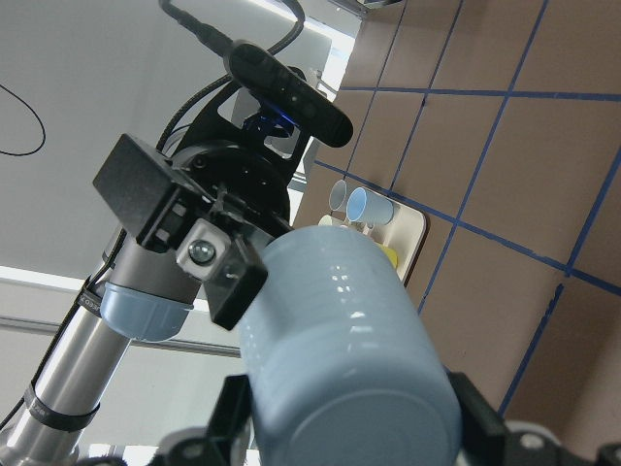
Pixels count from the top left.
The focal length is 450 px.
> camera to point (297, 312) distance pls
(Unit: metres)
0.133 metres.
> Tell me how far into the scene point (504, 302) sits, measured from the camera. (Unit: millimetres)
698 millimetres.
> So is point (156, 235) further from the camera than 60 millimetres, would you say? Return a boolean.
True
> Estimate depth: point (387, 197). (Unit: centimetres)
104.2 centimetres.
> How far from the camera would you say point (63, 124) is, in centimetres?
203.1 centimetres.
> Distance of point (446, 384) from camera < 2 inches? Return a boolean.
False
